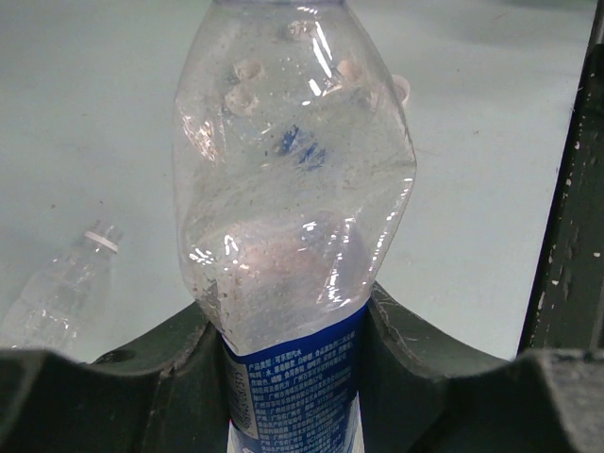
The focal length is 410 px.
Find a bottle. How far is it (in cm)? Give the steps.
Pixel: (57, 309)
Opposite edges: (33, 275), (95, 320)
Span in pixels = sqrt((95 - 33)^2 + (320 - 275)^2) = 77 px
True span: about 7.3 cm
Depth = focal length * true span / span in pixels = 410 * 7.3 / 77 = 38.9 cm
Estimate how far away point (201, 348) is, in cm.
7.9
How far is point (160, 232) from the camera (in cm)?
38.7
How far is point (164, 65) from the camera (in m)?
0.435
